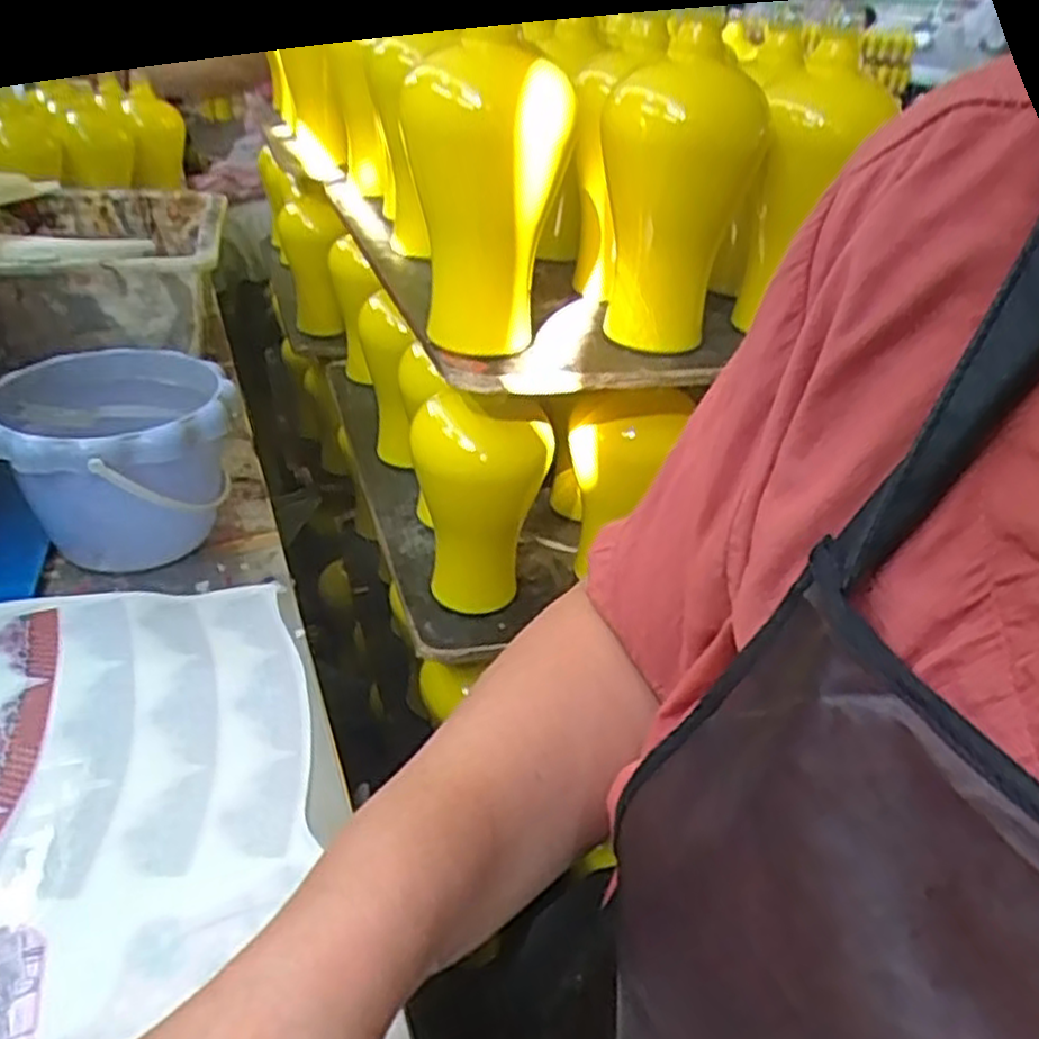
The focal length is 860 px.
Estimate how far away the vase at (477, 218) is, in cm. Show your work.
Edge pixels: (495, 40), (447, 352)
Real span: about 19.8 cm
Apparent span = sqrt((495 - 447)^2 + (352 - 40)^2) = 316 px
Distance = focal length * real span / apparent span = 860 * 19.8 / 316 = 53.9 cm
